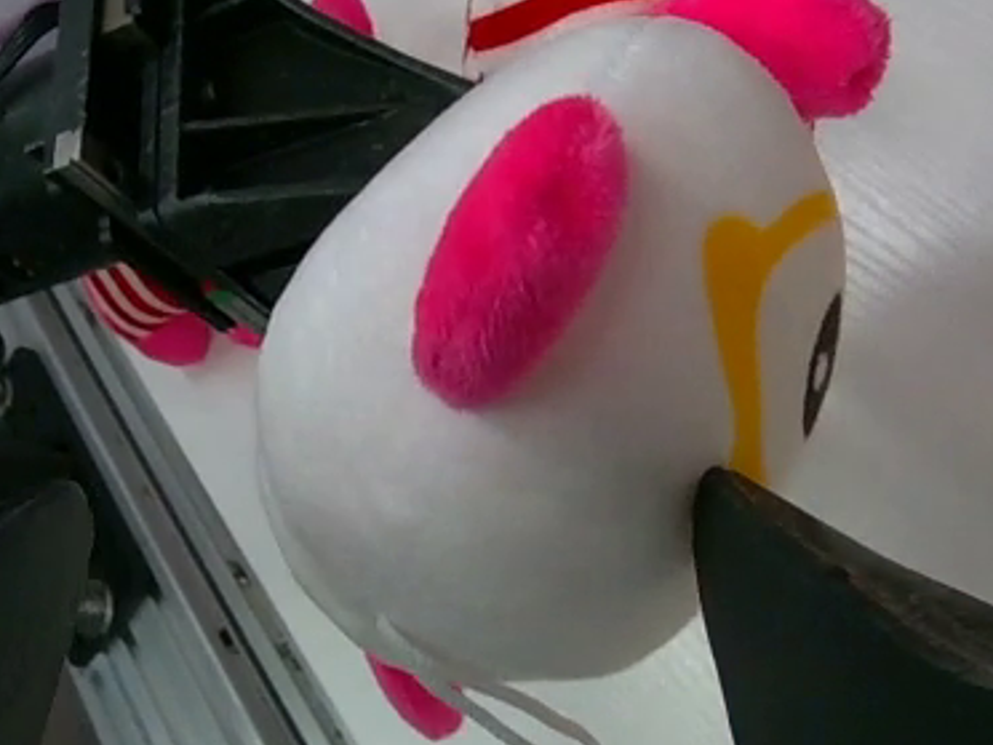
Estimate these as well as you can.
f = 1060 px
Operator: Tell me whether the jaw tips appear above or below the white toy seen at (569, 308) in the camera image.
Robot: Below.
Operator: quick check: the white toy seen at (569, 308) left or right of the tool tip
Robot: Right.
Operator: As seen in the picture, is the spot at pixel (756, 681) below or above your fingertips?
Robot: Below.
